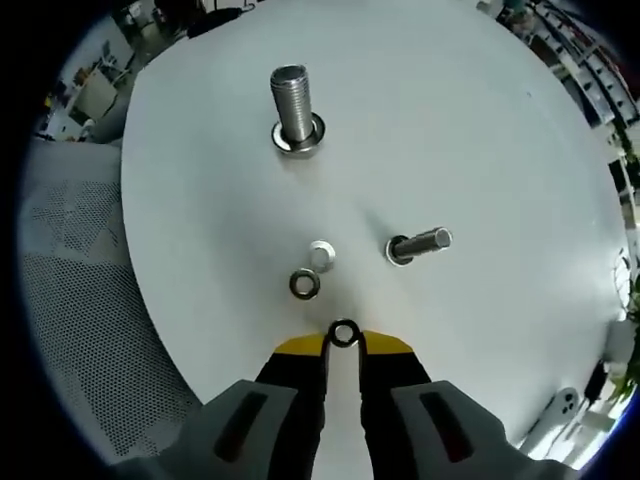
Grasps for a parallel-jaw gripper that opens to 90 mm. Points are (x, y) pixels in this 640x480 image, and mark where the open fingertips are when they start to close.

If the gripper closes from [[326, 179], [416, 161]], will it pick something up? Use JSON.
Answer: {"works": false, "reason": "misses"}

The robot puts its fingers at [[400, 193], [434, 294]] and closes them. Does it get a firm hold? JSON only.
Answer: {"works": true}

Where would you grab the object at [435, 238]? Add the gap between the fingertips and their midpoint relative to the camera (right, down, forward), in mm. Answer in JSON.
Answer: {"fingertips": [[406, 215], [421, 275]], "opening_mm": 32, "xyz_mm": [41, 2, 103]}

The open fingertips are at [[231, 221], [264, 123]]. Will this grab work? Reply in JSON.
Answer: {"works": false, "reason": "finger_hits_object"}

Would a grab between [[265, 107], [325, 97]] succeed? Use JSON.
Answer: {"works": true}

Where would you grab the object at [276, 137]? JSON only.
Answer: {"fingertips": [[261, 112], [332, 114]]}

